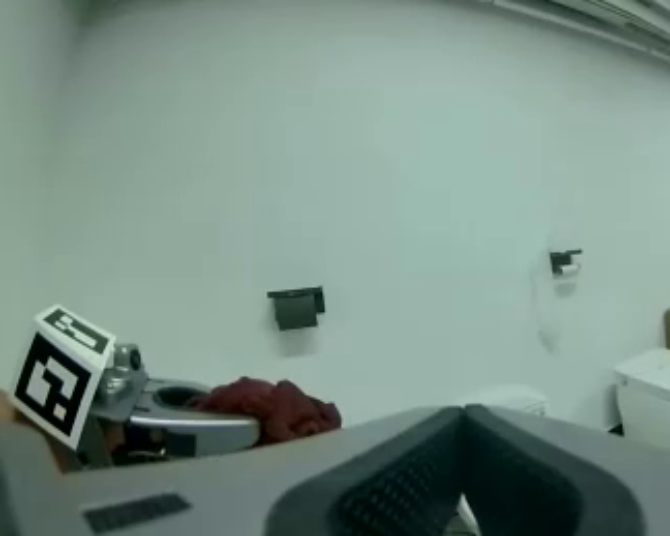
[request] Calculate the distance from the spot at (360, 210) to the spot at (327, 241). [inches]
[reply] 6.8
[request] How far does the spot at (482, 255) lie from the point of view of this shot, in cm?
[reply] 118.9
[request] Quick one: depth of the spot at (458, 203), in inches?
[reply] 47.2
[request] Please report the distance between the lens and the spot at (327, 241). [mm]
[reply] 1215
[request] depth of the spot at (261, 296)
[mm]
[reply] 1218
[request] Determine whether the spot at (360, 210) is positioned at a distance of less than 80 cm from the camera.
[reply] no
